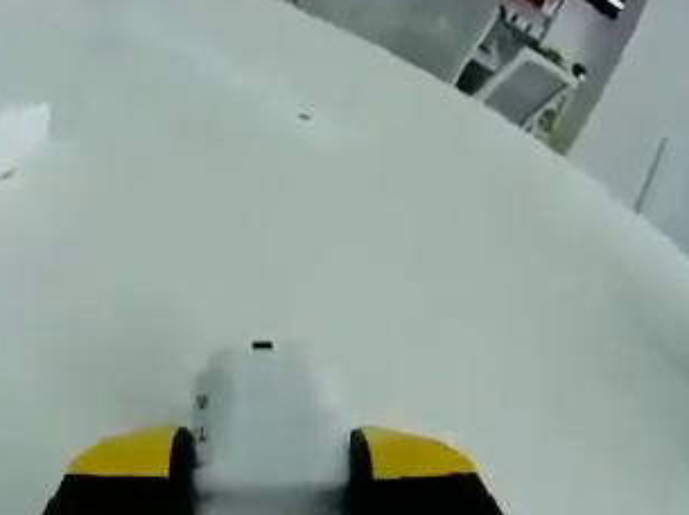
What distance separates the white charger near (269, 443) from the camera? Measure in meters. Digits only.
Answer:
0.103
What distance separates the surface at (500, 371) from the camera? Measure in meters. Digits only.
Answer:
0.253
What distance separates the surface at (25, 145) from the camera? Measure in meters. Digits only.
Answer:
0.191
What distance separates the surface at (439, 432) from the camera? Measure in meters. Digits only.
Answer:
0.195
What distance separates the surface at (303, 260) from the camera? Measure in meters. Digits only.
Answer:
0.244
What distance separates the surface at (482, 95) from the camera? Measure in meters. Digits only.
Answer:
1.462
